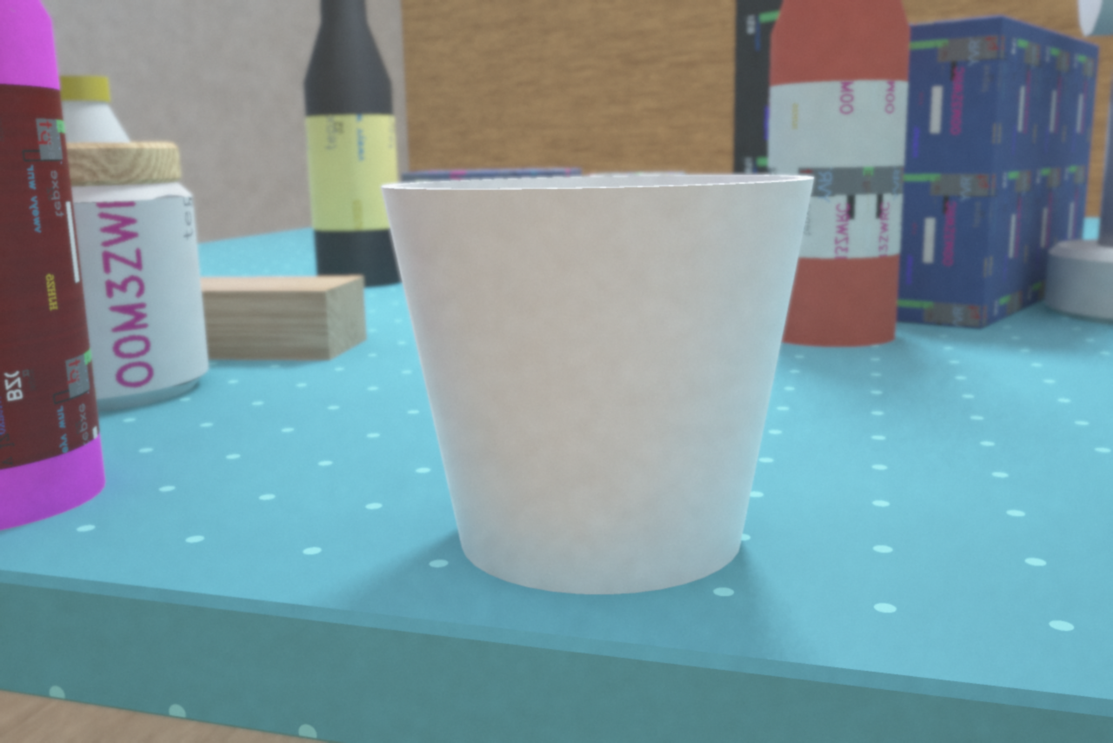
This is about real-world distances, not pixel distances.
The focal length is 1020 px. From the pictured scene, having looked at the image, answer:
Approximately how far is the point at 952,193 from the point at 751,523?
0.310 meters

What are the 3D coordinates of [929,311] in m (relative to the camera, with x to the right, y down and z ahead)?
(0.185, -0.030, 0.508)

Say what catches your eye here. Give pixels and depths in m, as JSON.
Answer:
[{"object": "cup", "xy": [599, 364], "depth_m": 0.189}]

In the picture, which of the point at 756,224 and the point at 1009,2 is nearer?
the point at 756,224

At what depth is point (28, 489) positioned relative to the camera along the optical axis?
25.4cm

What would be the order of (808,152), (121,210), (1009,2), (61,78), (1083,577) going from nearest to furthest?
(1083,577) < (121,210) < (808,152) < (61,78) < (1009,2)

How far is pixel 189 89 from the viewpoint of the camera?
151.94 inches

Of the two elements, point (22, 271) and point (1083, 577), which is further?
point (22, 271)

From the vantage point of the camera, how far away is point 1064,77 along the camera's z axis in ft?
1.846

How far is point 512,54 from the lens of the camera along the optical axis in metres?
4.203

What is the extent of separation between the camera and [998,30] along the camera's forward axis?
18.36 inches

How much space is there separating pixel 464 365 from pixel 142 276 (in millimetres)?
213

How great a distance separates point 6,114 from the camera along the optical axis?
240 millimetres

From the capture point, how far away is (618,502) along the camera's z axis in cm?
19.9

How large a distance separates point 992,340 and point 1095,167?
9.233 feet

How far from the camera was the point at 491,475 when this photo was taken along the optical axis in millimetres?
206

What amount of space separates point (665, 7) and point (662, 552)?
148.19 inches

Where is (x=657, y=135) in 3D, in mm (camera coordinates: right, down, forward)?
(377, -879, 3814)
